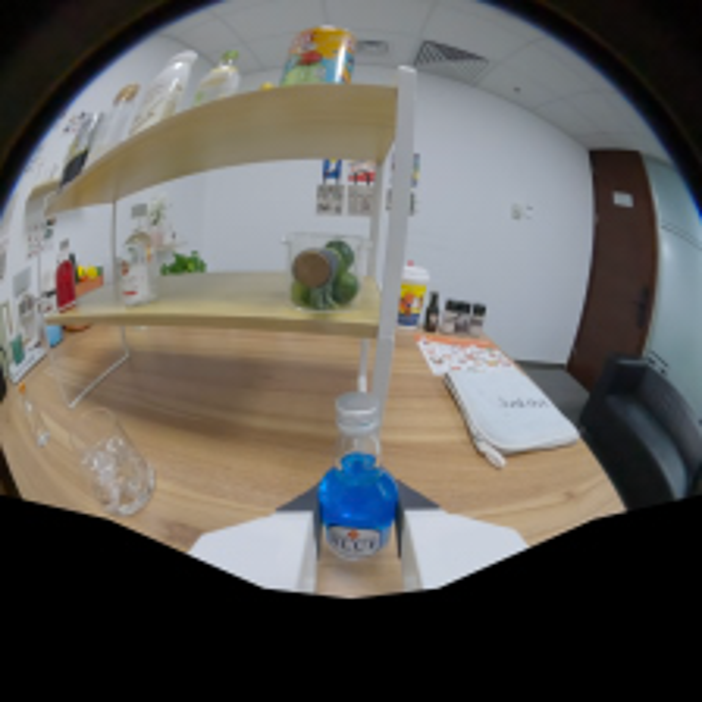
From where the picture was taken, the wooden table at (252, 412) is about 0.33 meters away.
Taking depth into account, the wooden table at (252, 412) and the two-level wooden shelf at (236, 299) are 0.17 meters apart.
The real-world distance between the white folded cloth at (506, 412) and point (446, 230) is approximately 1.87 meters.
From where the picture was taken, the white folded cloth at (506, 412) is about 0.33 meters away.
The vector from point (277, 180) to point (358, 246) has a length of 1.99 meters.
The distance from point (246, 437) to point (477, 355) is 0.48 meters.
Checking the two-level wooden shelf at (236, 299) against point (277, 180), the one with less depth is the two-level wooden shelf at (236, 299).
